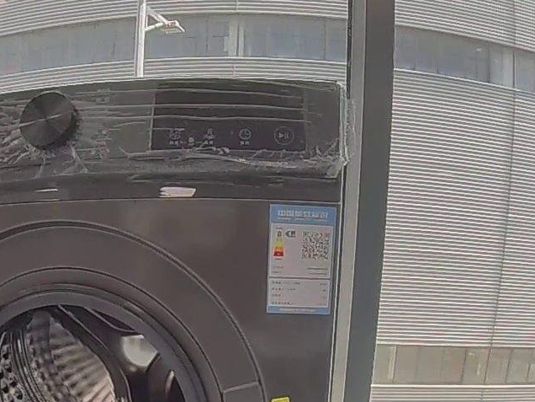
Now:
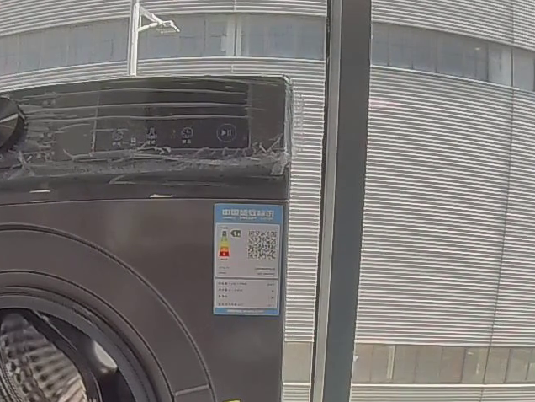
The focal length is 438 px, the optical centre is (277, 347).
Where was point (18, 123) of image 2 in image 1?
[70, 119]
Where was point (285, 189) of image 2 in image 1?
[338, 191]
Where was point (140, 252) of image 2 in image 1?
[195, 250]
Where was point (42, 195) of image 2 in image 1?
[95, 191]
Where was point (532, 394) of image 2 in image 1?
out of view
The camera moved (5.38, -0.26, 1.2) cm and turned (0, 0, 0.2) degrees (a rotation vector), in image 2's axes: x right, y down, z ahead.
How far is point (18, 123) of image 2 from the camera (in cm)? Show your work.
In image 1: (70, 119)
Lens distortion: too large to triangulate
Depth by eye: about 37.2 cm
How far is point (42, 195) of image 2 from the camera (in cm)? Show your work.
In image 1: (95, 191)
Lens distortion: too large to triangulate
Depth by eye: about 39.8 cm
